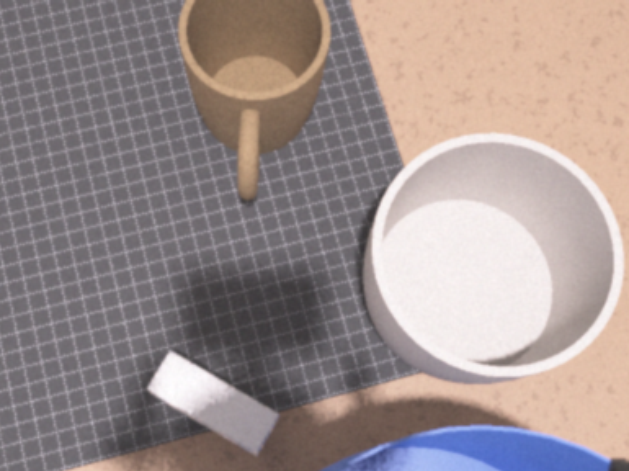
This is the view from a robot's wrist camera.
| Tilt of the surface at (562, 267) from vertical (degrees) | 8 |
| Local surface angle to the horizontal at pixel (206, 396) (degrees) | 0 |
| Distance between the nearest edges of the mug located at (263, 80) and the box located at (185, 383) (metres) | 0.087 |
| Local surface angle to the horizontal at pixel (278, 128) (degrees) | 86 |
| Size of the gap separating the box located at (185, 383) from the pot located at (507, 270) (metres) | 0.066 |
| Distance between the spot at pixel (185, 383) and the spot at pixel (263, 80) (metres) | 0.187 |
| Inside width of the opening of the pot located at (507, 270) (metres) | 0.108 |
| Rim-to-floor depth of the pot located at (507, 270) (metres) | 0.069 |
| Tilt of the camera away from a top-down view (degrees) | 17 |
